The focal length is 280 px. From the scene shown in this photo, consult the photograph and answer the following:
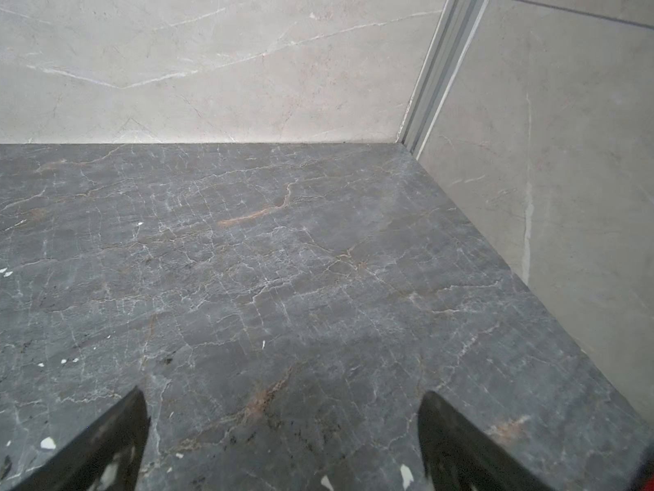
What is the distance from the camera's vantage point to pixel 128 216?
10.18 inches

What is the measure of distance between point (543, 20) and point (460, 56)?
90 mm

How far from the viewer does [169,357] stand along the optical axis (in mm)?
180

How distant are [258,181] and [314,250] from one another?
0.125 m

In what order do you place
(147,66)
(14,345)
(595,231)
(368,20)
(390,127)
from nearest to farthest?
1. (14,345)
2. (595,231)
3. (147,66)
4. (368,20)
5. (390,127)

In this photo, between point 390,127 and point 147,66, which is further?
point 390,127

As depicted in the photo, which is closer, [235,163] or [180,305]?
[180,305]

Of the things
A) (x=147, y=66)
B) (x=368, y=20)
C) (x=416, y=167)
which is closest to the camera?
(x=147, y=66)

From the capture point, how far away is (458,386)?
214 millimetres

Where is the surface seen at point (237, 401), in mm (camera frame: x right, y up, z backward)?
(-59, -96, -173)

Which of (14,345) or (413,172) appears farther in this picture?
(413,172)

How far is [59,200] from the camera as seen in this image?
25.4cm

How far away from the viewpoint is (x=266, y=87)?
1.222 feet

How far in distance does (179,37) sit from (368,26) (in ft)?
0.774

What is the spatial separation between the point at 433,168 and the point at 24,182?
21.04 inches

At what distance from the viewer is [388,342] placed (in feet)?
0.740

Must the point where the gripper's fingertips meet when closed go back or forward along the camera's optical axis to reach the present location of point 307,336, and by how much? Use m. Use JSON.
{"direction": "forward", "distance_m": 0.121}

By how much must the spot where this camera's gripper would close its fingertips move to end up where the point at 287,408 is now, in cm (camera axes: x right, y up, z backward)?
(-1.1, -4.9, -8.4)

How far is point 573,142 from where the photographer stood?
30.6cm

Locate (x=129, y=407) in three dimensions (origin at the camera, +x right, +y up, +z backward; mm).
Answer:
(-60, -46, -75)

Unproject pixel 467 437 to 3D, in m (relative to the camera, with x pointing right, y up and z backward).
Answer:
(0.035, -0.045, -0.075)

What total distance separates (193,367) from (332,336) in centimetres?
10.4

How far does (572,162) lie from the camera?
30.8 cm

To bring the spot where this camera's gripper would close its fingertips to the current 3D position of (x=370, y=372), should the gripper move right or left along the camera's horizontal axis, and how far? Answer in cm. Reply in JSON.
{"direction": "right", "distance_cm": 4.5}

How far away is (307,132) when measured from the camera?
1.423 ft

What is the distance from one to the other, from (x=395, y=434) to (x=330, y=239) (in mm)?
165

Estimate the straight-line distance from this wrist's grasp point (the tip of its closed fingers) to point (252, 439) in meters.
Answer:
0.096
